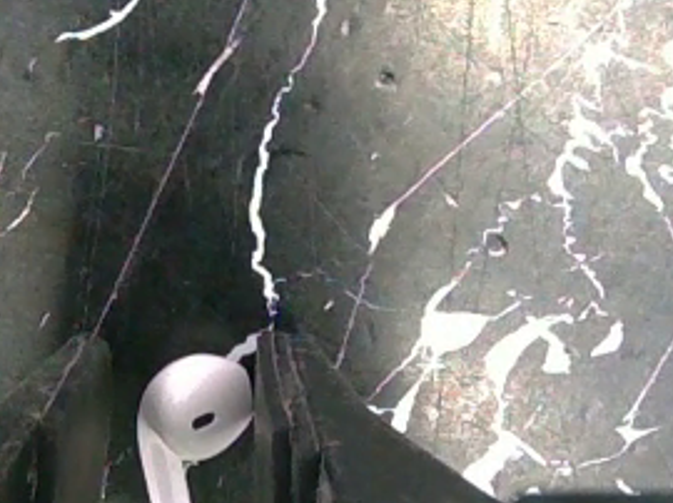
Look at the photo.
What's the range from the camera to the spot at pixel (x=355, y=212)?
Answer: 5.8 inches.
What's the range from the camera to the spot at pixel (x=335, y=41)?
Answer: 5.5 inches.
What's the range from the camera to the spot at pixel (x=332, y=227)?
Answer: 5.8 inches.
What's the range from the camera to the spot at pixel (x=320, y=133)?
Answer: 5.6 inches.
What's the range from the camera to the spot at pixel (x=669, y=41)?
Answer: 5.6 inches.
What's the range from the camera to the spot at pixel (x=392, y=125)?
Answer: 5.6 inches.
